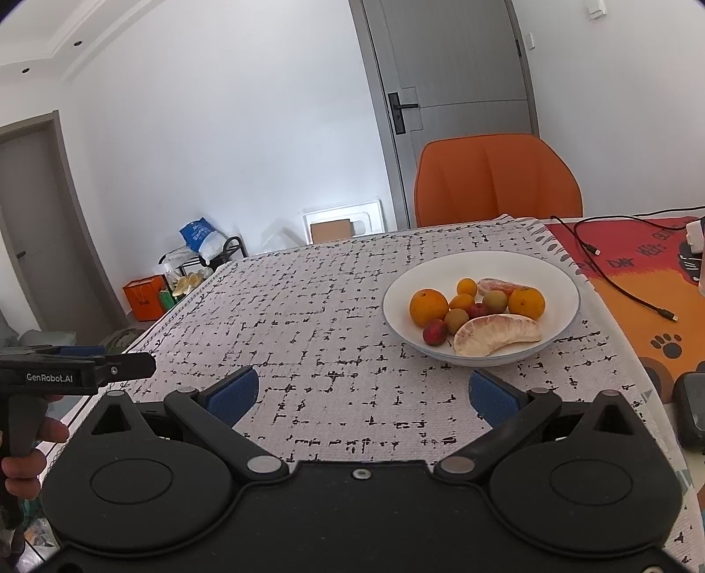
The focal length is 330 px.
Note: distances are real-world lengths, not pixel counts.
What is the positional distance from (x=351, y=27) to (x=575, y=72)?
1.170 meters

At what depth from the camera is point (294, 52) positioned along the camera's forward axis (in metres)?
1.467

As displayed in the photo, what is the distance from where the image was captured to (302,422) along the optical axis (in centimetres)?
26.6

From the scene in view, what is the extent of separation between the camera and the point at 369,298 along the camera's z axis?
43.5 centimetres

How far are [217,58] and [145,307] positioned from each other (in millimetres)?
1949

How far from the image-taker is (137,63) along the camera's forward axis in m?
1.495

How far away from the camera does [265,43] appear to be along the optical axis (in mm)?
1446

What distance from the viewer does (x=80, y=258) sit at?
1977 millimetres

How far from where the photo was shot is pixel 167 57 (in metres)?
1.485

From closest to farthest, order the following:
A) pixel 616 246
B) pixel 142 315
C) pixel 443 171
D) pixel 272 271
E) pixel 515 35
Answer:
pixel 616 246
pixel 272 271
pixel 443 171
pixel 515 35
pixel 142 315

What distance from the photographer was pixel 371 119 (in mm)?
1617

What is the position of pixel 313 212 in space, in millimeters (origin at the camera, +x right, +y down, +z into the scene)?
(-293, -467, 1913)

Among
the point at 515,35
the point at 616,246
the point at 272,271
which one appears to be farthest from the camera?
the point at 515,35

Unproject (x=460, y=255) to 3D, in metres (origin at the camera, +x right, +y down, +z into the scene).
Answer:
(0.126, -0.045, 0.407)

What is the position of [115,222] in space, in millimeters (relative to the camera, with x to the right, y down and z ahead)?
(-2048, -571, 2125)

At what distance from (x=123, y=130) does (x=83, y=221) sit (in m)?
0.819

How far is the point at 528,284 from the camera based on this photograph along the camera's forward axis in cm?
34.8

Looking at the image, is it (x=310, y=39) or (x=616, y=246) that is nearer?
(x=616, y=246)

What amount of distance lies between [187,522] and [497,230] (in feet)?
1.947

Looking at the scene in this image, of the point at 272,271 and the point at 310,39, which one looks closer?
the point at 272,271

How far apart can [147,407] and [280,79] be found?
6.477ft

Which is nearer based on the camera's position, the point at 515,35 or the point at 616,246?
the point at 616,246

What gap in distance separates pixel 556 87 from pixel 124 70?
2.760m
